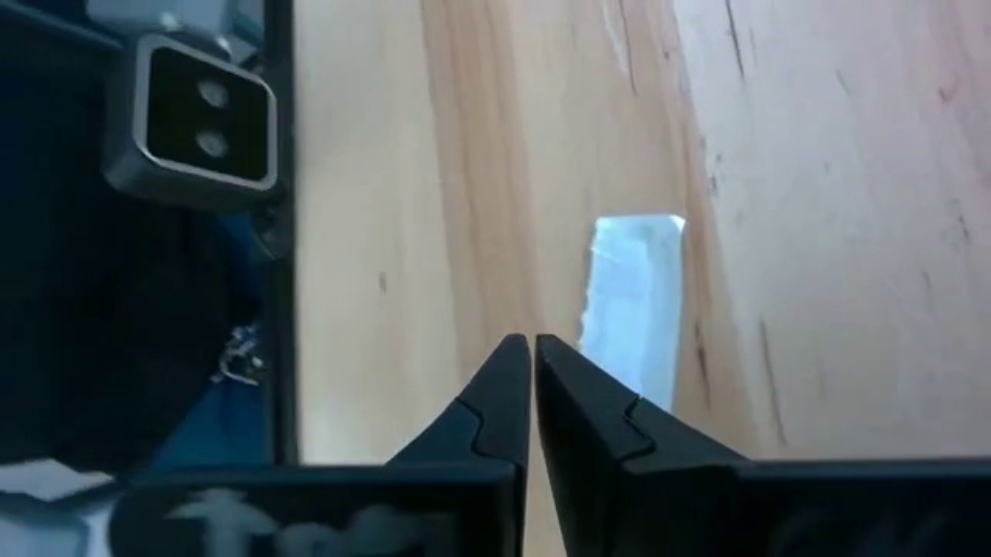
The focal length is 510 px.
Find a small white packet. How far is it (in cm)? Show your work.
Position in the image: (630, 317)
Opposite edges: (586, 304), (680, 313)
Apparent size = sqrt((680 - 586)**2 + (313 - 304)**2) = 94 px
True size ~ 2.2 cm
Depth = focal length * true size / apparent size = 510 * 2.2 / 94 = 11.9 cm
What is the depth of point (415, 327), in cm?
15.0
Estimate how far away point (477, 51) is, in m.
0.15
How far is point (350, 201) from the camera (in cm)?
17.2
